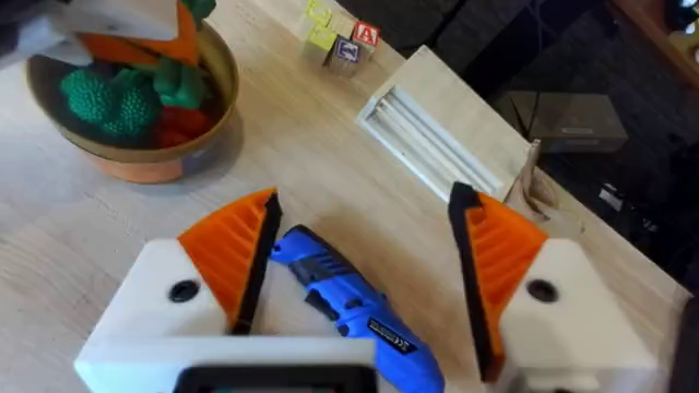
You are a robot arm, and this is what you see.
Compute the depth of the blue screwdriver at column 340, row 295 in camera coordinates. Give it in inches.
Approx. 14.2 in

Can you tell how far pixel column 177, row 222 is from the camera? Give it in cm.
Approx. 37.5 cm

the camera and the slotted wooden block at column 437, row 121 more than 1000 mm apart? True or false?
False

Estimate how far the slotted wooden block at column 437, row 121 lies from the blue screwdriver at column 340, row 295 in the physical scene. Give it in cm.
Approx. 23.1 cm

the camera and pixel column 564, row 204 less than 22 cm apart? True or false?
False

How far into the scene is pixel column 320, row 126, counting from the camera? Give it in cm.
Approx. 47.0 cm

